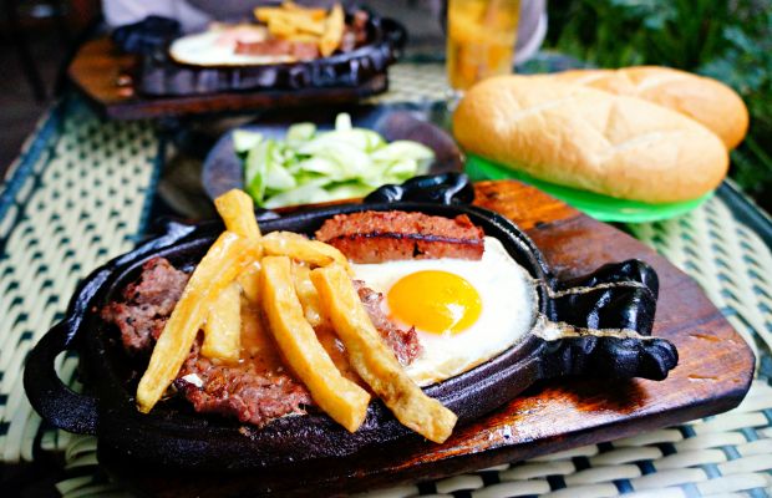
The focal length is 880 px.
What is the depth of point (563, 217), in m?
0.49
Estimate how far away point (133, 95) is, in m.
0.67
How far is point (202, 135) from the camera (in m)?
0.73
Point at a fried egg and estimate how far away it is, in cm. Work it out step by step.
Pixel: (456, 308)
Opposite edges: (355, 277), (534, 311)
Apparent size = sqrt((534 - 355)^2 + (311 - 277)^2) = 182 px
True size ≈ 8.1 cm
Distance from the camera = focal length * true size / apparent size = 880 * 8.1 / 182 = 39.2 cm
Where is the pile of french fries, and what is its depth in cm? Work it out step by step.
Pixel: (289, 320)
Opposite edges: (194, 270), (456, 417)
Apparent size = sqrt((456 - 194)^2 + (417 - 270)^2) = 300 px
True size ≈ 12.6 cm
Distance from the camera = focal length * true size / apparent size = 880 * 12.6 / 300 = 37.0 cm
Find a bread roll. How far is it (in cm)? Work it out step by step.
Pixel: (590, 138)
Opposite edges: (456, 111), (725, 171)
Apparent size = sqrt((725 - 456)^2 + (171 - 111)^2) = 276 px
True size ≈ 17.6 cm
Distance from the camera = focal length * true size / apparent size = 880 * 17.6 / 276 = 56.1 cm
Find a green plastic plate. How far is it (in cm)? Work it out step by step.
Pixel: (585, 198)
Opposite edges: (466, 168), (697, 206)
Apparent size = sqrt((697 - 466)^2 + (206 - 168)^2) = 234 px
True size ≈ 14.8 cm
Distance from the camera = focal length * true size / apparent size = 880 * 14.8 / 234 = 55.7 cm
